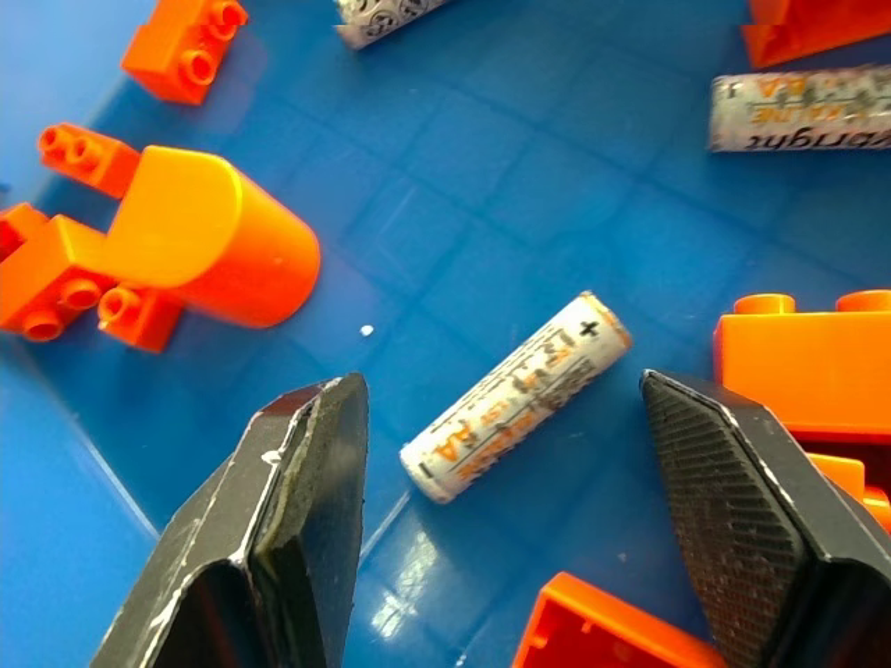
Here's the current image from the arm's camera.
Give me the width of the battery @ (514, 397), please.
Around 0.5 inches, I'd say.
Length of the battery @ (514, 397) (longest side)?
1.9 inches or so.
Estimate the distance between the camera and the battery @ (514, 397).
About 4.0 inches from the camera.
